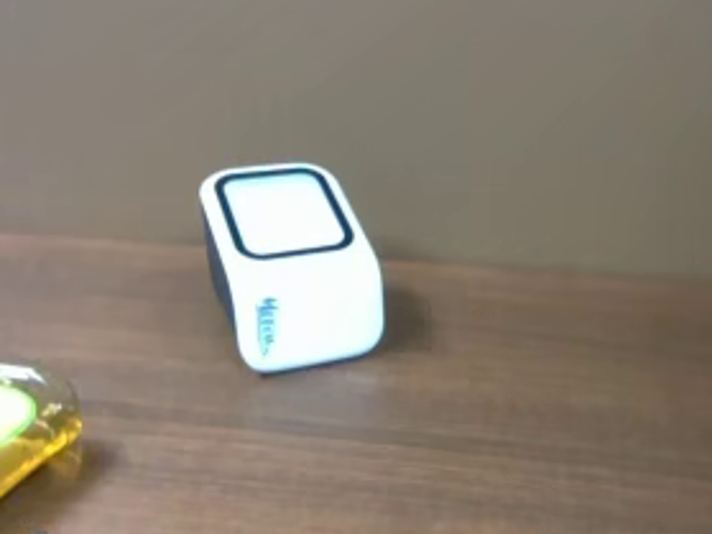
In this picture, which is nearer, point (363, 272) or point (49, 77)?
point (363, 272)

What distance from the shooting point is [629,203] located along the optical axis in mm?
582

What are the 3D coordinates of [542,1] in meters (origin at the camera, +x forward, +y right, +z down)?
(0.535, 0.123, -0.174)

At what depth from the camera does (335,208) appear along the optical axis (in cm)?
52.4

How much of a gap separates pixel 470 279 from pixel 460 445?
20.2cm

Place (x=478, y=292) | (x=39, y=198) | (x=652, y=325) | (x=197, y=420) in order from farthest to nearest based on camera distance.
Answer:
(x=39, y=198)
(x=478, y=292)
(x=652, y=325)
(x=197, y=420)

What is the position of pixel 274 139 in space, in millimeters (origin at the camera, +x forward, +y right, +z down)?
(617, -57, -92)

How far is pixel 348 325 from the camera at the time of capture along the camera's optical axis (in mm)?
494

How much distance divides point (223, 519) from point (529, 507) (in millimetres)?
139

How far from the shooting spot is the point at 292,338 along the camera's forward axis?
1.591ft

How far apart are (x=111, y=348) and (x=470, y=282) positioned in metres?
0.247

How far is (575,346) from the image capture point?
512 millimetres

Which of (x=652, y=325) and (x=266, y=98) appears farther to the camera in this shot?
(x=266, y=98)

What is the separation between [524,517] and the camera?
373 mm

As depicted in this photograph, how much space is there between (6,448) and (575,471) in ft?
0.860

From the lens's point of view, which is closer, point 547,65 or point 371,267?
point 371,267

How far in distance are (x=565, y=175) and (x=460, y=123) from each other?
0.274ft

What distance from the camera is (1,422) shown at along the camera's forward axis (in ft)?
1.260

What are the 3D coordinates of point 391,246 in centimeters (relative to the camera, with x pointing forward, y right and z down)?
(63.6, 2.9, -1.5)

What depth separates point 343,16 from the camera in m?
0.569

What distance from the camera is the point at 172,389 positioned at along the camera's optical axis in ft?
1.570

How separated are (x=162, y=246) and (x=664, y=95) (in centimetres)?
38.9

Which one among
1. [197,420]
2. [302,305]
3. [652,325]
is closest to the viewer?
[197,420]
